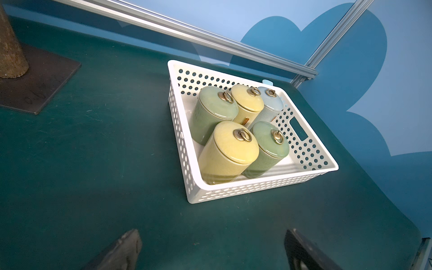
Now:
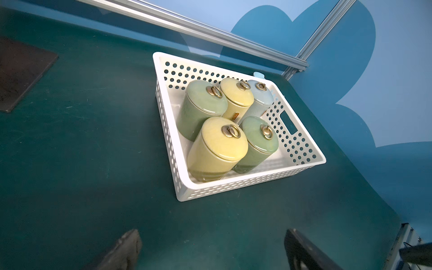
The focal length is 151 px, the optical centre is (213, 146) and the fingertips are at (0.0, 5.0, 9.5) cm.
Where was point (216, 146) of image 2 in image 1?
[228, 149]
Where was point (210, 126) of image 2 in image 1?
[222, 130]
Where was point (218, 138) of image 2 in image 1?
[230, 141]
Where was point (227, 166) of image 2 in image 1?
[238, 169]
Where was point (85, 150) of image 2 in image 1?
[102, 151]
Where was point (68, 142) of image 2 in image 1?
[88, 143]
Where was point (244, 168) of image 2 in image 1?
[254, 173]
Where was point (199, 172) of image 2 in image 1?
[210, 174]
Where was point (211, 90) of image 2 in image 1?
[223, 95]
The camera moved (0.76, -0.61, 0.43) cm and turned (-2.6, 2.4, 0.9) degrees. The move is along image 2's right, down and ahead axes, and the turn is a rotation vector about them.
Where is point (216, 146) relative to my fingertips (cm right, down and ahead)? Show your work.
Same point in image 1: (228, 149)
Lens distortion: small
Without the rotation = (228, 149) rotated by (2.6, -2.4, -0.9) degrees = (222, 142)
Shift in x = 222 - 216 = 6 px, too small to triangulate
Depth by eye ~ 20.7 cm
Right of the camera = (x - centre x) * depth / focal length = (216 - 213) * 20.7 / 151 = 0.4 cm
Down from the camera = (y - centre y) * depth / focal length = (146 - 146) * 20.7 / 151 = 0.0 cm
Offset = (right, down, depth) - fingertips = (0.4, 0.0, 20.7) - (0.0, 5.0, 9.5) = (0.4, -5.0, 11.2) cm
Is that point where the fingertips would close? no
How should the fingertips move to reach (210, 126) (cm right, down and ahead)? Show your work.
Same point in image 1: (222, 130)
Lens distortion: small
Without the rotation = (222, 130) rotated by (2.6, -2.4, -0.9) degrees = (215, 123)
Shift in x = 215 - 210 = 5 px, too small to triangulate
Depth by eye ~ 22.0 cm
Right of the camera ~ -0.4 cm
Down from the camera ~ -2.6 cm
Offset = (right, down, depth) - fingertips = (-0.4, -2.6, 22.0) - (0.0, 5.0, 9.5) = (-0.4, -7.6, 12.5) cm
Is that point where the fingertips would close? no
